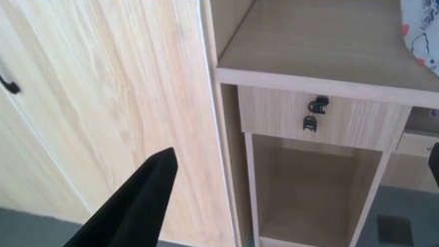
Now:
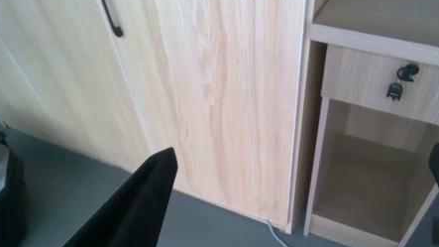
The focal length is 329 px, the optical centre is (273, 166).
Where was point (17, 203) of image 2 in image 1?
out of view
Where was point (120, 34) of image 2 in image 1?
[16, 90]
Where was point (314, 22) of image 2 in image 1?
[219, 66]
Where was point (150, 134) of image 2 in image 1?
[75, 184]
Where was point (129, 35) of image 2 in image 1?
[26, 90]
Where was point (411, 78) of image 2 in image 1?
[323, 110]
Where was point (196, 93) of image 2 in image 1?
[115, 141]
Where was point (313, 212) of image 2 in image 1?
[260, 235]
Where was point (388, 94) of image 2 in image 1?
[305, 126]
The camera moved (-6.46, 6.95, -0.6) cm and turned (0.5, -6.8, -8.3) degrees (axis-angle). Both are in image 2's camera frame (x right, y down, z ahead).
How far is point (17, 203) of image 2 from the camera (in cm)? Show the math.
Match in image 1: out of view, so can't triangulate
Depth: about 87.3 cm
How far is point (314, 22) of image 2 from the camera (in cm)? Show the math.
Match in image 1: (219, 66)
Lens distortion: small
With the camera's turn undone = (219, 66) rotated by (-0.5, 6.8, 8.3) degrees = (273, 66)
Shift in y = 66 - 22 = 44 px
Pixels from centre = 66 - 166 = -100 px
Depth = (focal length * move down - pixels from centre * move ahead) / shift = (329 * 6.95 - (-100) * (-0.6)) / 44 = (2286.55 - 60) / 44 = 2226.55 / 44 = 50.6 cm
